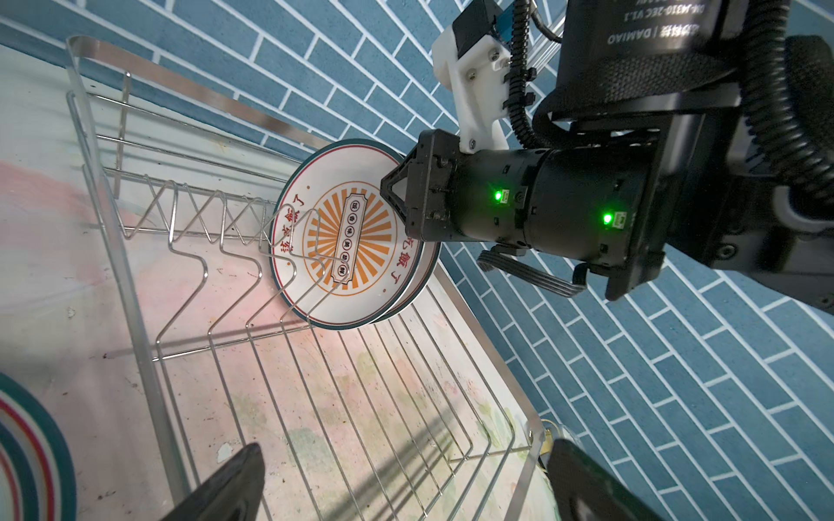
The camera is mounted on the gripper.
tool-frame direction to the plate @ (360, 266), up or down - down
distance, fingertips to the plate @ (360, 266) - 22 centimetres
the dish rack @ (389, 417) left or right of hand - left
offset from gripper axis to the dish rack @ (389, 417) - left: 2 centimetres and down: 18 centimetres
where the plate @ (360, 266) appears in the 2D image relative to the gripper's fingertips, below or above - above
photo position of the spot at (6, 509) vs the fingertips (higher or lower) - lower
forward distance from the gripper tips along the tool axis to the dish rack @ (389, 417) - 17 centimetres
